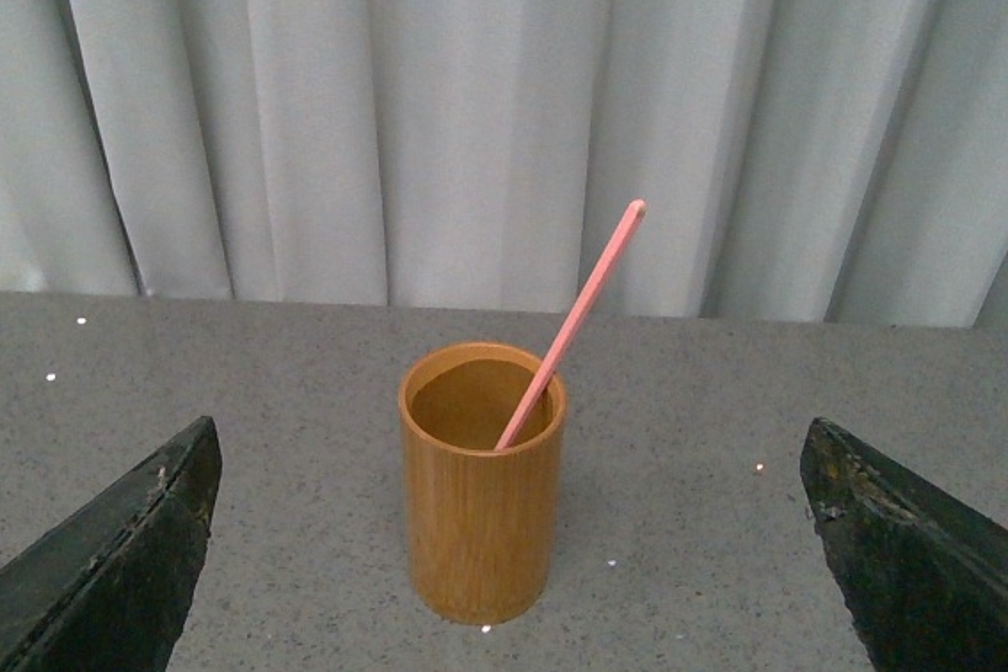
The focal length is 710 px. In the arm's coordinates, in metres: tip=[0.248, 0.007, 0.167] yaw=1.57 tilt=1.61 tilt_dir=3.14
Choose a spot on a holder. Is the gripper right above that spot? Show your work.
Holder: pixel (482, 486)
Going straight down, the gripper lands: below the image
Error right in the image ~ 0.007 m
Error up in the image ~ 0.162 m
Image right, in the arm's axes = (cos(yaw), sin(yaw)) = (cos(1.57), sin(1.57)) = (0.001, 1.000)
Image up, in the arm's axes = (-sin(yaw), cos(yaw)) = (-1.000, 0.001)
Move = error right * image right + error up * image up = 0.007 * (0.001, 1.000) + 0.162 * (-1.000, 0.001) = (-0.162, 0.007) m
Target = tip + move = (0.248, 0.007) + (-0.162, 0.007) = (0.086, 0.014) m
Length of the move = sqrt((-0.162)**2 + 0.007**2) = 0.162 m
Lined up (within 0.02 m)? 0.162 >= 0.02, so no
